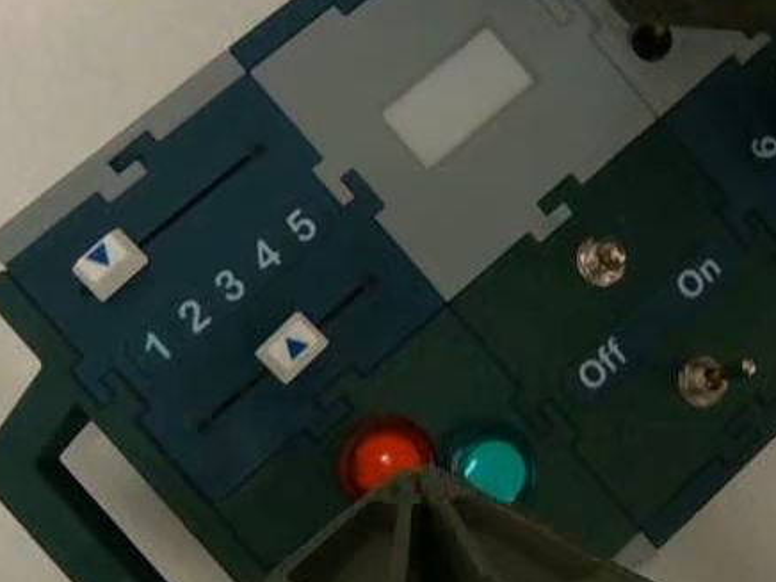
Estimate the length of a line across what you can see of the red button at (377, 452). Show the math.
Real span ≈ 2.9 cm
Endpoints: (338, 471), (422, 432)
Apparent span = √((422 - 338)² + (471 - 432)²) = 93 px
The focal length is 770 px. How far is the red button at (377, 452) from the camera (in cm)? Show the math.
Depth = focal length · real span / apparent span = 770 · 2.9 / 93 = 24.0 cm
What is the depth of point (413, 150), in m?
0.253
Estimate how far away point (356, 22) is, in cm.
25.2
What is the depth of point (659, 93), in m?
0.263
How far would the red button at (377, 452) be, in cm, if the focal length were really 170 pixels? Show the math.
Depth = focal length · real span / apparent span = 170 · 2.9 / 93 = 5.3 cm
